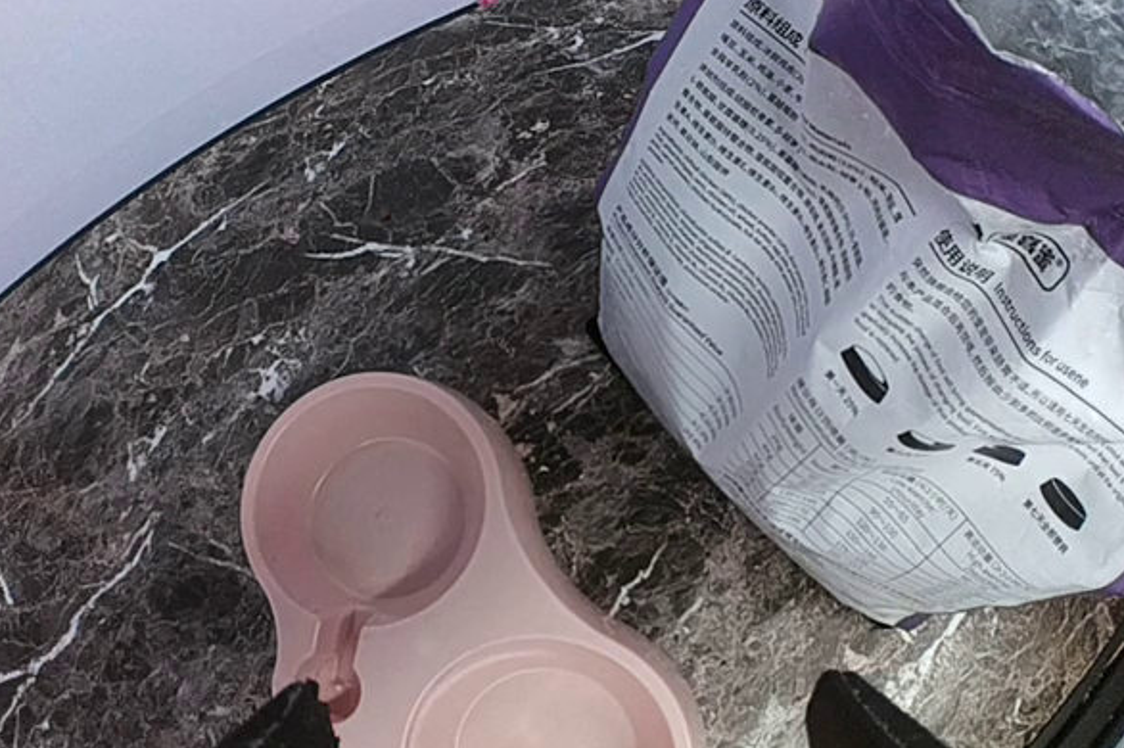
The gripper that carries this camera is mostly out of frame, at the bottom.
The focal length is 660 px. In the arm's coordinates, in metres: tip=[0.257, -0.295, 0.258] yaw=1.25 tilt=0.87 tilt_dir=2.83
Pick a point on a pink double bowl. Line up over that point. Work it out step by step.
Pink double bowl: pixel (488, 695)
Going straight down, the gripper lands at: (580, 682)
Offset right in the picture ≈ -0.047 m
Offset up in the picture ≈ -0.006 m
Picture right, in the arm's axes = (cos(yaw), sin(yaw)) = (cos(1.25), sin(1.25)) = (0.315, 0.949)
Picture up, in the arm's axes = (-sin(yaw), cos(yaw)) = (-0.949, 0.315)
Move = offset right × picture right + offset up × picture up = -0.047 × (0.315, 0.949) + (-0.006) × (-0.949, 0.315) = (-0.009, -0.046) m
Target = tip + move = (0.257, -0.295) + (-0.009, -0.046) = (0.248, -0.341) m
Distance to move = √((-0.009)² + (-0.046)²) = 0.047 m
Lined up to begin with (within 0.02 m)? 0.047 ≥ 0.02, so no
